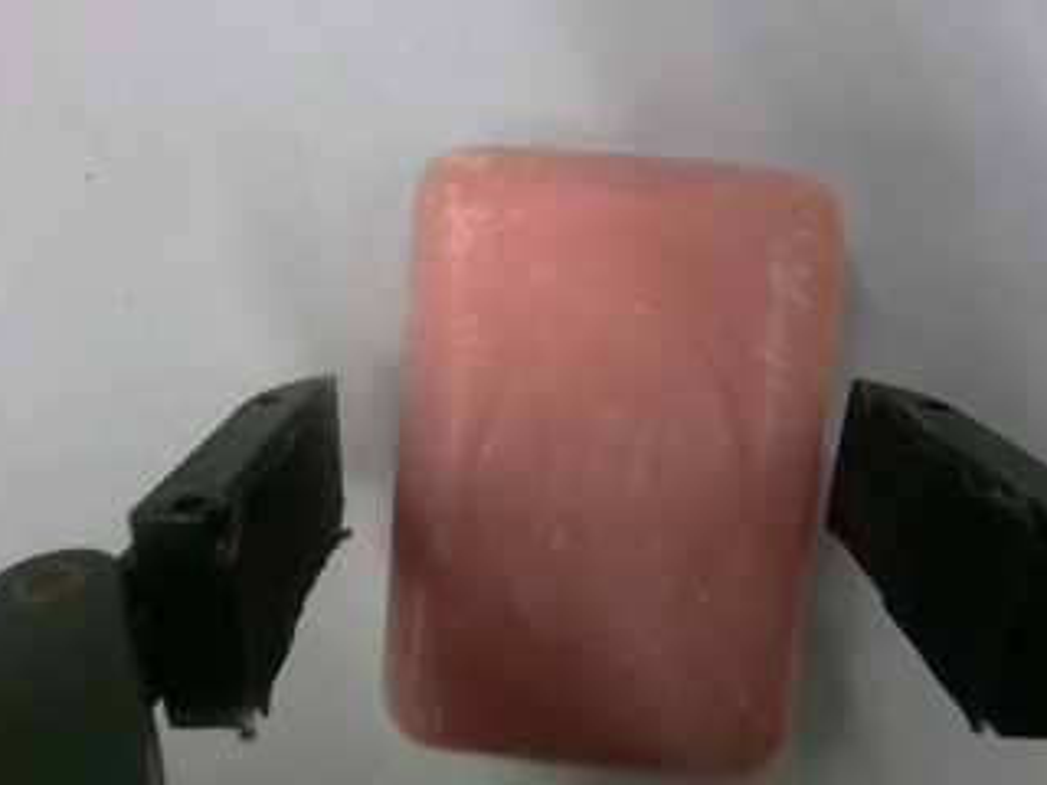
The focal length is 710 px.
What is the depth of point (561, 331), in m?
0.085
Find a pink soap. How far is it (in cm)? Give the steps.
Location: (616, 453)
Edges: (402, 445), (816, 477)
Apparent size = √((816 - 402)² + (477 - 445)²) = 415 px
Real size ≈ 5.1 cm
Distance = focal length · real size / apparent size = 710 · 5.1 / 415 = 8.7 cm
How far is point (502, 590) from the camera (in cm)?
8.8
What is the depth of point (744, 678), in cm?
8.8
